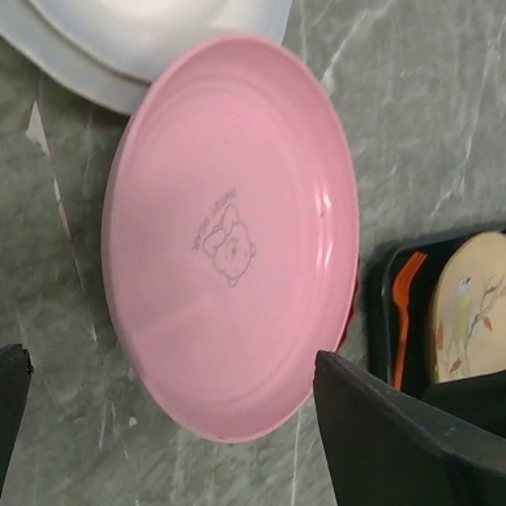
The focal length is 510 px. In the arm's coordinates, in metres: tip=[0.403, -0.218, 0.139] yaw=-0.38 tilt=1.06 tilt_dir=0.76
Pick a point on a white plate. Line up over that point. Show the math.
White plate: at (154, 16)
Where the gripper would land: (26, 340)
Gap right in the image ≈ 0.050 m
Gap up in the image ≈ 0.165 m
Image right, in the arm's axes = (cos(yaw), sin(yaw)) = (cos(-0.38), sin(-0.38)) = (0.929, -0.371)
Image up, in the arm's axes = (-sin(yaw), cos(yaw)) = (0.371, 0.929)
Move = gap right * image right + gap up * image up = 0.050 * (0.929, -0.371) + 0.165 * (0.371, 0.929) = (0.108, 0.135) m
Target = tip + move = (0.403, -0.218) + (0.108, 0.135) = (0.511, -0.083) m
Distance to move = sqrt(0.108^2 + 0.135^2) = 0.173 m
Lined up already (within 0.02 m)? 0.173 >= 0.02, so no
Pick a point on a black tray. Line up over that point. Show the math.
Black tray: at (382, 277)
Where the gripper would land: (26, 340)
Gap right in the image ≈ 0.263 m
Gap up in the image ≈ 0.045 m
Image right, in the arm's axes = (cos(yaw), sin(yaw)) = (cos(-0.38), sin(-0.38)) = (0.929, -0.371)
Image up, in the arm's axes = (-sin(yaw), cos(yaw)) = (0.371, 0.929)
Move = gap right * image right + gap up * image up = 0.263 * (0.929, -0.371) + 0.045 * (0.371, 0.929) = (0.261, -0.056) m
Target = tip + move = (0.403, -0.218) + (0.261, -0.056) = (0.664, -0.274) m
Distance to move = sqrt(0.261^2 + (-0.056)^2) = 0.267 m
Lined up already (within 0.02 m)? 0.267 >= 0.02, so no
